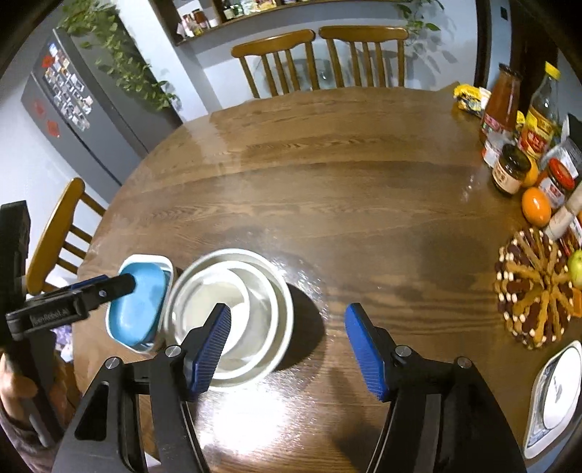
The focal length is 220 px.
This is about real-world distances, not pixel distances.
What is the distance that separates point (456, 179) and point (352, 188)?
0.17 meters

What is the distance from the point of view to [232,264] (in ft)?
0.70

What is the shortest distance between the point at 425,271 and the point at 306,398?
18.8 centimetres

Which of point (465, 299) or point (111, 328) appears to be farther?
point (111, 328)

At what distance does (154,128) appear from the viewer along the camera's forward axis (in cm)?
107.9

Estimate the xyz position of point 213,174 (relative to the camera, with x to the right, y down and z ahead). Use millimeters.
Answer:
(-146, -145, 402)

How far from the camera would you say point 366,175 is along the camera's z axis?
0.31 m

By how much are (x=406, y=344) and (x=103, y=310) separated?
50.0cm

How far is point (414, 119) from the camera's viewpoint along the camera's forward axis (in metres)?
0.35

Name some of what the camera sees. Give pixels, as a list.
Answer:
- white bowls [233, 313]
- white plate [557, 397]

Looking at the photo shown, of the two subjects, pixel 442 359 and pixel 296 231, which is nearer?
pixel 442 359

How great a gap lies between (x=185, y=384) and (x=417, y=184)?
0.34 m

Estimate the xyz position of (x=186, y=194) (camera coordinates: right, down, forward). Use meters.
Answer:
(-0.199, -0.106, 0.396)

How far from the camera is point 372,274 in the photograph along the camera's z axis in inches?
9.33

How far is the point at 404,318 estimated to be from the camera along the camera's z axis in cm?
20.4

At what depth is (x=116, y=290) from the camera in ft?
0.47

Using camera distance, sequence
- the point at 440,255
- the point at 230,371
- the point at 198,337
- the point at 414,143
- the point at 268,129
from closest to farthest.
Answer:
the point at 198,337, the point at 230,371, the point at 440,255, the point at 414,143, the point at 268,129

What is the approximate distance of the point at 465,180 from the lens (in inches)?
10.19
